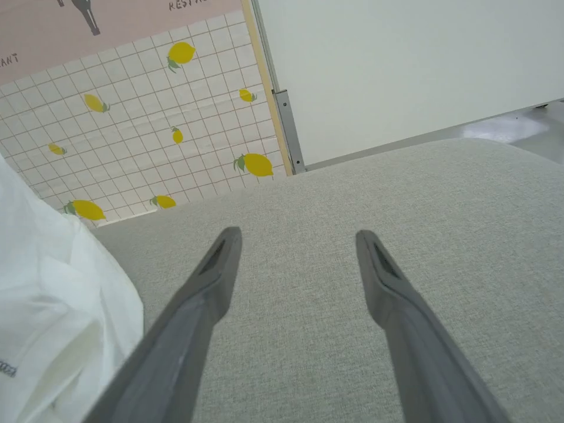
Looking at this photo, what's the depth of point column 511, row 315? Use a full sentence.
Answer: The camera sees point column 511, row 315 at a depth of 178 millimetres.
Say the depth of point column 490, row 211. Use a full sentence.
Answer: Point column 490, row 211 is at a depth of 261 millimetres.
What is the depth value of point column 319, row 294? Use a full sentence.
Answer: The camera depth at point column 319, row 294 is 219 millimetres.
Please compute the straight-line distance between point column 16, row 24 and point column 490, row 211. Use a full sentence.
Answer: The direct distance between point column 16, row 24 and point column 490, row 211 works out to 1050 millimetres.
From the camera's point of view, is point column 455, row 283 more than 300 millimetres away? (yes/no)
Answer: No.
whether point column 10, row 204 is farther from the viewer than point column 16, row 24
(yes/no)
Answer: No.
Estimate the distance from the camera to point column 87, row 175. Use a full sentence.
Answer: The z-distance from the camera to point column 87, row 175 is 891 millimetres.
